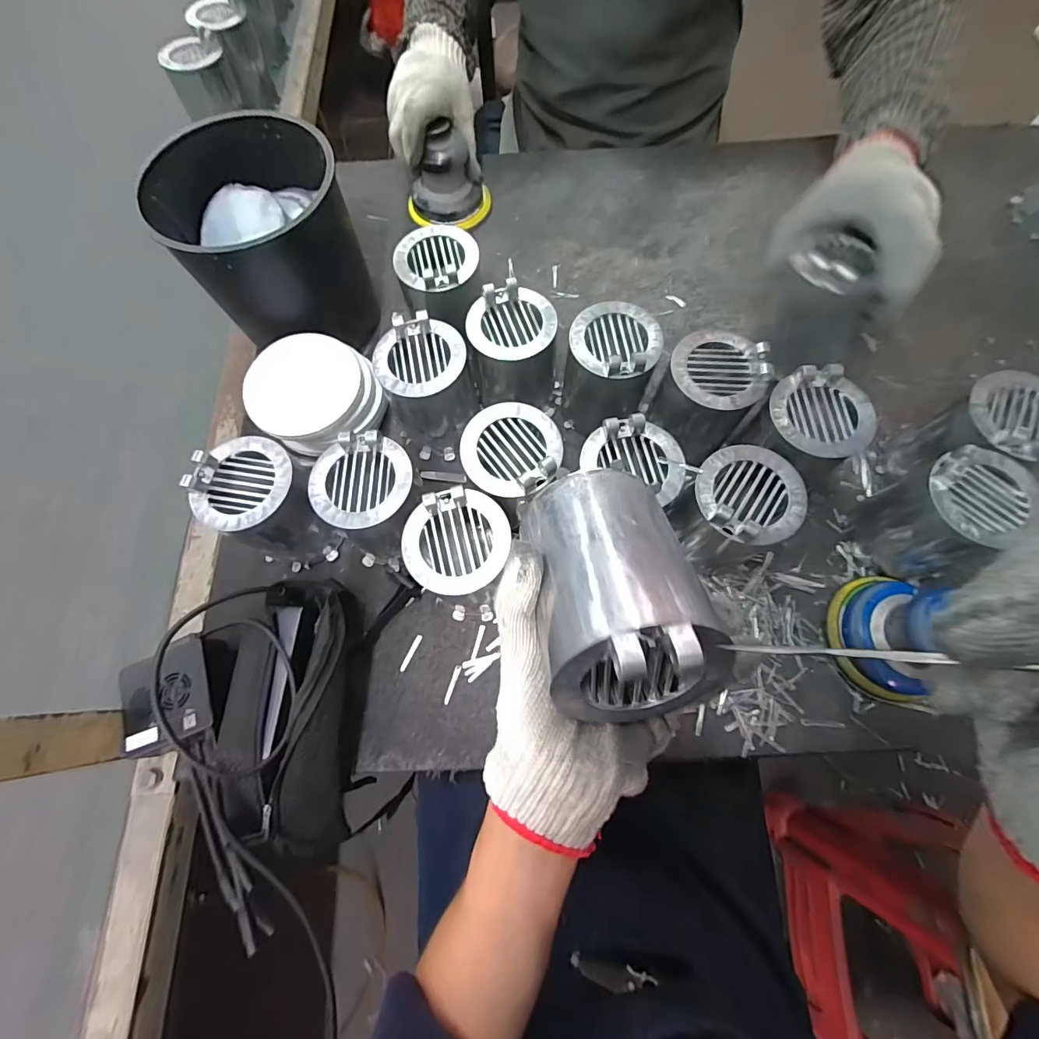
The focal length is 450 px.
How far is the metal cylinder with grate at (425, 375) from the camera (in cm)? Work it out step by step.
Edges: (424, 311), (425, 439)
Physical size ≈ 13.0 cm
Size in pixels = sqrt((425 - 424)^2 + (439 - 311)^2) = 128 px
Depth = focal length * physical size / size in pixels = 450 * 13.0 / 128 = 45.7 cm
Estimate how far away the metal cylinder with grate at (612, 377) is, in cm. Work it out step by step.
Edges: (587, 307), (586, 437)
Physical size ≈ 13.5 cm
Size in pixels = sqrt((587 - 586)^2 + (437 - 307)^2) = 130 px
Depth = focal length * physical size / size in pixels = 450 * 13.5 / 130 = 46.7 cm
